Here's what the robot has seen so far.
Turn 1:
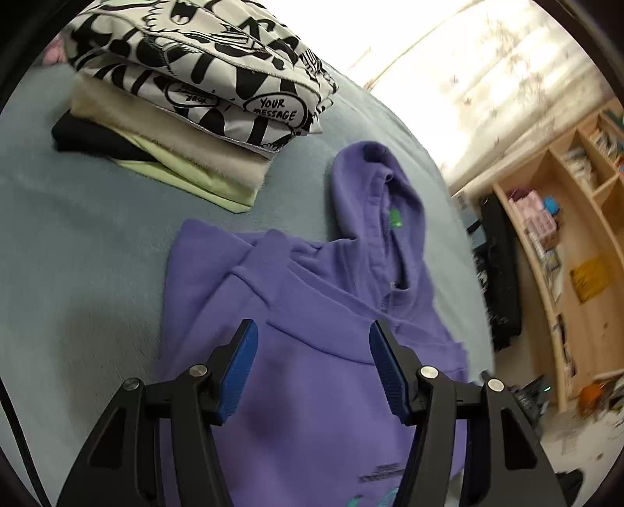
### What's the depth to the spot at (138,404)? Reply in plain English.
The picture puts the spot at (138,404) at a depth of 2.1 inches.

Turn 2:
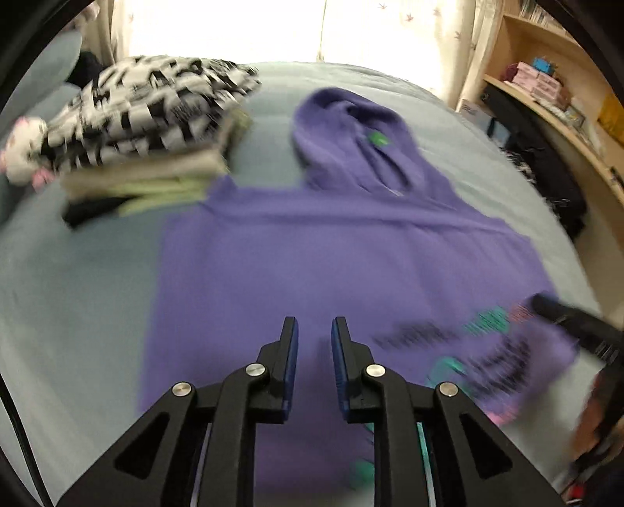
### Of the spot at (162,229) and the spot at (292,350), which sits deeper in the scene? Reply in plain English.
Of the spot at (162,229) and the spot at (292,350), the more remote from the camera is the spot at (162,229).

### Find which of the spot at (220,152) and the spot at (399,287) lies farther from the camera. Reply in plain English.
Between the spot at (220,152) and the spot at (399,287), the more distant from the lens is the spot at (220,152).

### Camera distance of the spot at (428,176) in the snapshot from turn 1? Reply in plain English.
The estimated depth of the spot at (428,176) in the snapshot from turn 1 from the camera is 32.8 inches.

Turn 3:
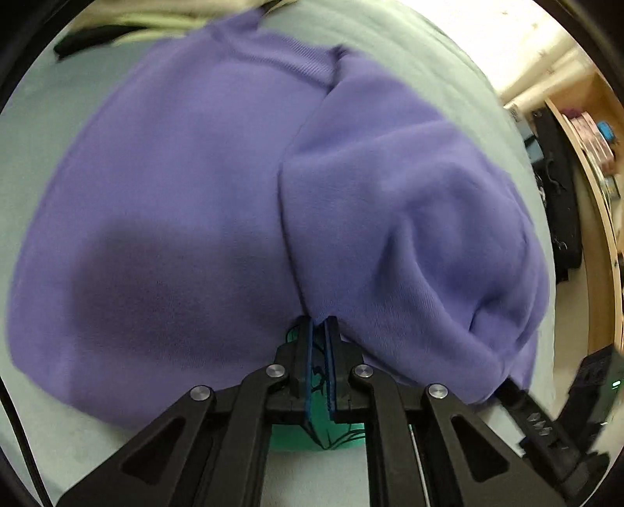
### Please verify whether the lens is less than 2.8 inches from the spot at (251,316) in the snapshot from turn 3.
No

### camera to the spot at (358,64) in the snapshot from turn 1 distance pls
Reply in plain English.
The spot at (358,64) in the snapshot from turn 1 is at a depth of 30.4 inches.

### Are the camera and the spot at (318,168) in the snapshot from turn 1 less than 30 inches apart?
Yes

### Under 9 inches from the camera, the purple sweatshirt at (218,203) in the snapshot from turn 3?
Yes

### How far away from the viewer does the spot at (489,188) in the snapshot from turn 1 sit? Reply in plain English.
The spot at (489,188) in the snapshot from turn 1 appears at a camera distance of 40.4 inches.

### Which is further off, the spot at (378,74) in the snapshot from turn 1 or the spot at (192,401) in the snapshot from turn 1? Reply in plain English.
Of the spot at (378,74) in the snapshot from turn 1 and the spot at (192,401) in the snapshot from turn 1, the more remote from the camera is the spot at (378,74) in the snapshot from turn 1.

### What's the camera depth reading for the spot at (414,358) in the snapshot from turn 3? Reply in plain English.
The depth of the spot at (414,358) in the snapshot from turn 3 is 4.5 inches.

